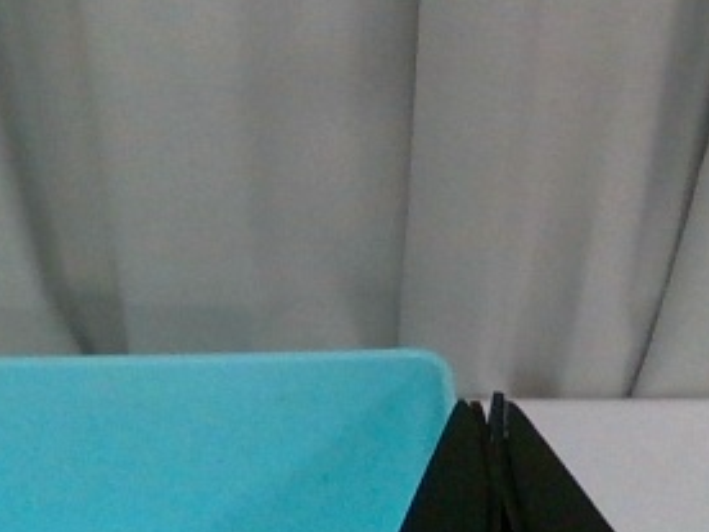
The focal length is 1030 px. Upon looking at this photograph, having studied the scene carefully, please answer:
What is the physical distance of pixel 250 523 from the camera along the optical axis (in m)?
0.440

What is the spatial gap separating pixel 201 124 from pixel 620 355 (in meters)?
0.237

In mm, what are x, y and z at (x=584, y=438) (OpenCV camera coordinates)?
(112, 83, 502)

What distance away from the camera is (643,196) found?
0.439m

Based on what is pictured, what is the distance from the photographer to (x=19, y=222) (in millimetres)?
435

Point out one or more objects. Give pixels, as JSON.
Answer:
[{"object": "teal bin", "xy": [109, 409]}]

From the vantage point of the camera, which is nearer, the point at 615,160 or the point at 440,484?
the point at 440,484

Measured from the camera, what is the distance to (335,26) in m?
0.391

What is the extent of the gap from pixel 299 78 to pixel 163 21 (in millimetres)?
57

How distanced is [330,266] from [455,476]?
384 mm

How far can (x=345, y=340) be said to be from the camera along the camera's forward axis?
0.501 m

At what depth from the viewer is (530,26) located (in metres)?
0.381

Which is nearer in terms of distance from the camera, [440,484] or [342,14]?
[440,484]

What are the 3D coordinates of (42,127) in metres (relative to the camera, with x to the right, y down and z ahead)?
(-0.129, -0.058, 0.425)

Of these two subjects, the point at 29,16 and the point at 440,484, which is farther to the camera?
the point at 29,16

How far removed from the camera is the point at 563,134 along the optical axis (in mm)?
416

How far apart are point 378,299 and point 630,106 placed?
0.150m

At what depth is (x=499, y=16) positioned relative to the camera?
377 millimetres
